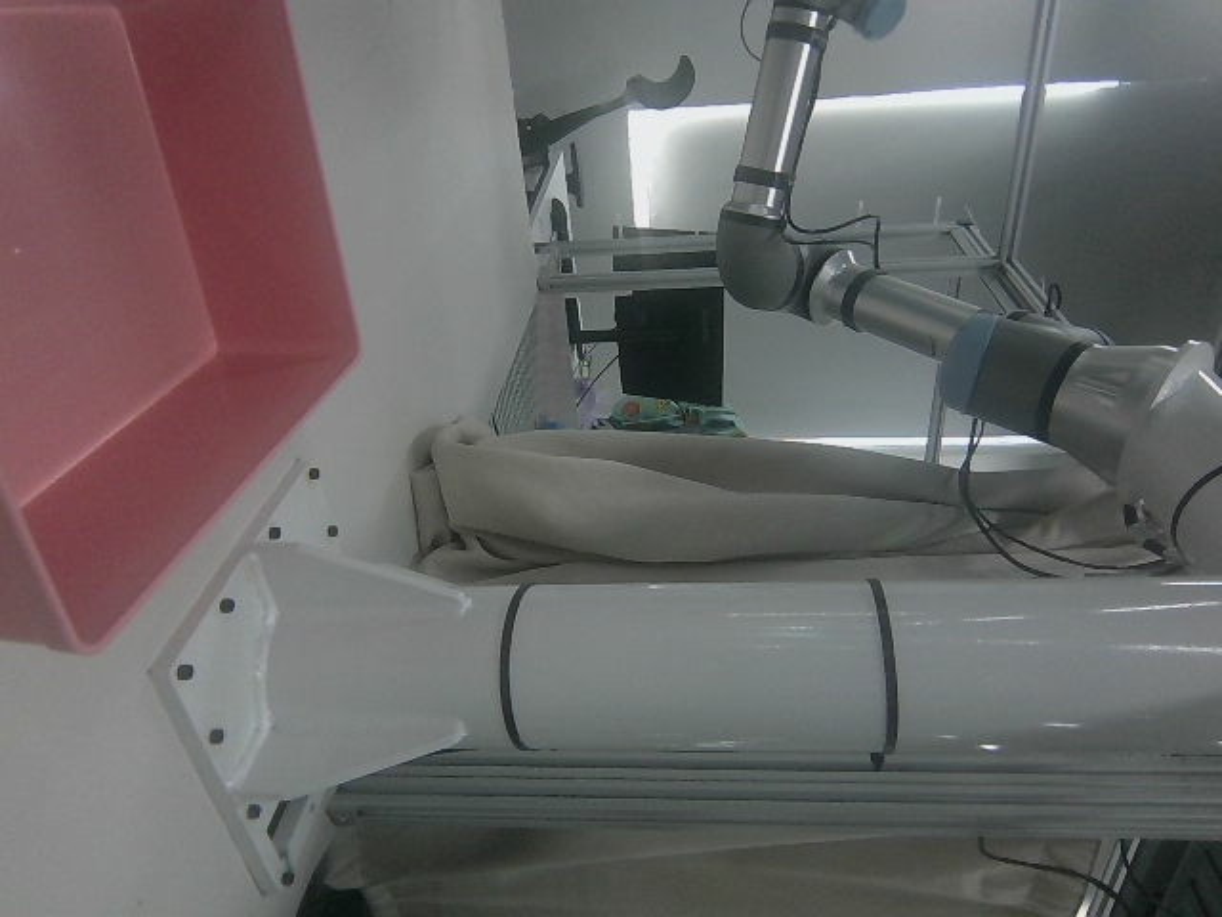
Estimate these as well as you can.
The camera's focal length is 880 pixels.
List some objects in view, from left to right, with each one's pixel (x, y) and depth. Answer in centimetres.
pink plastic bin: [174, 302], 56.3 cm
beige cloth: [550, 507], 97.9 cm

